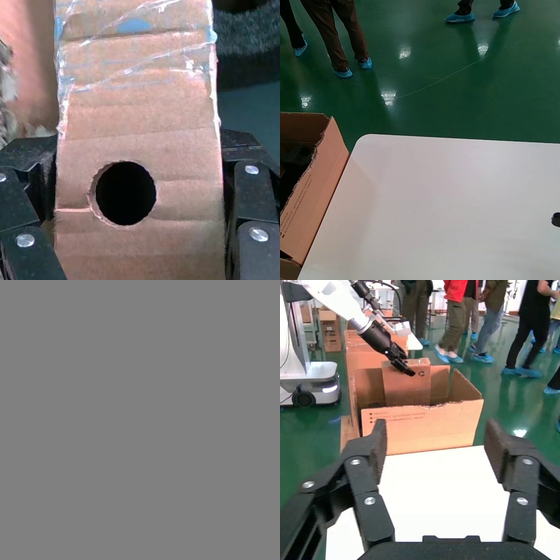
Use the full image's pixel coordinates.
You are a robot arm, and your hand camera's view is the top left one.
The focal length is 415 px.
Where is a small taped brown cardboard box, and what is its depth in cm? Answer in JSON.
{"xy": [134, 117], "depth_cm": 13.1}
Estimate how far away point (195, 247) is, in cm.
12.1
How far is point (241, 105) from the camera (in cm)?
39.6
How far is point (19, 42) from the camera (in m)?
0.214
